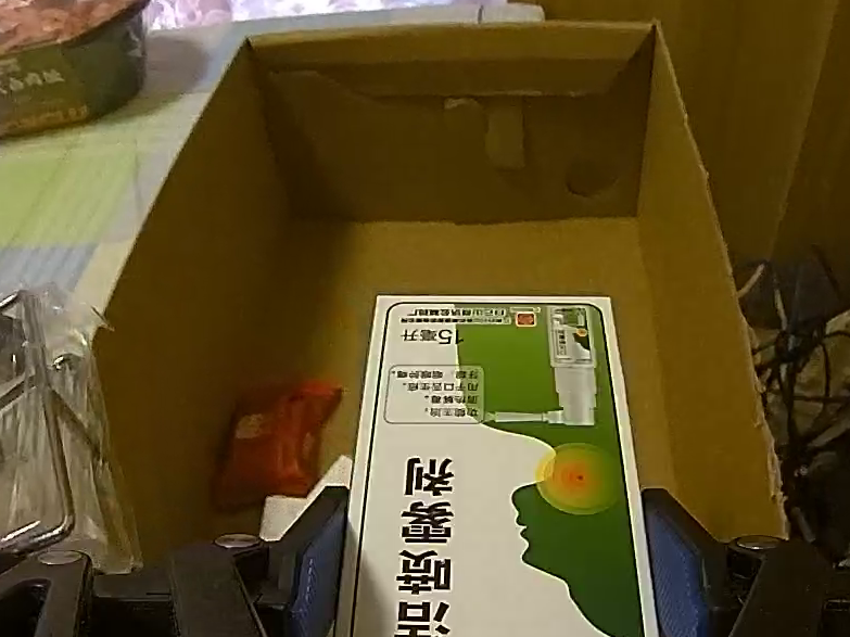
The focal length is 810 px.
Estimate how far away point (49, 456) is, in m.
0.14
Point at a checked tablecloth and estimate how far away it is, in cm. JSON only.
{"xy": [11, 202], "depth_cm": 50.4}
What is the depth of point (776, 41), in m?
0.69
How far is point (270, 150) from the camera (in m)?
0.43
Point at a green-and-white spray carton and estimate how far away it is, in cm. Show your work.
Location: (499, 506)
Opposite edges: (349, 514), (641, 518)
Apparent size = √((641 - 349)² + (518 - 514)²) = 292 px
Physical size ≈ 4.9 cm
Distance from the camera = focal length × physical size / apparent size = 810 × 4.9 / 292 = 13.6 cm
